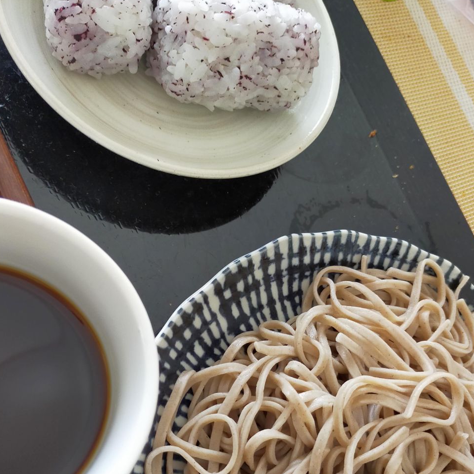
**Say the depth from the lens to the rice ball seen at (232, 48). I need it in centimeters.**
34.8

